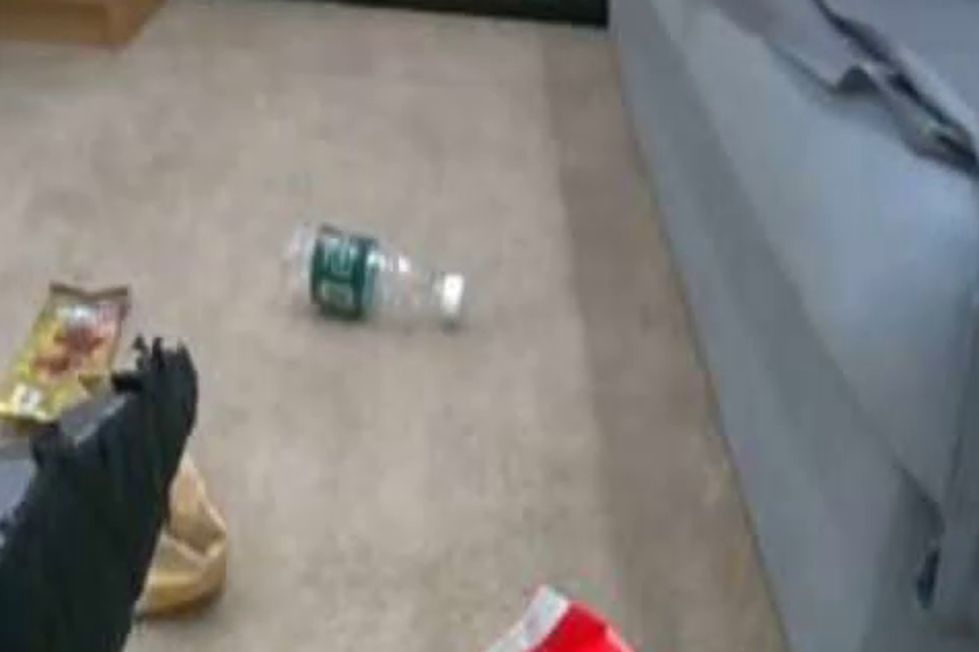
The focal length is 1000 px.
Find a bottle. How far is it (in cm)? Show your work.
Pixel: (340, 270)
Edges: (284, 259), (462, 306)
Span in pixels = sqrt((462 - 284)^2 + (306 - 259)^2) = 184 px
Real span ≈ 17.9 cm
Depth = focal length * real span / span in pixels = 1000 * 17.9 / 184 = 97.3 cm
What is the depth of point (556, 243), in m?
1.164
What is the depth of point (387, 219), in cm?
117.2
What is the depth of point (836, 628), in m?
0.603
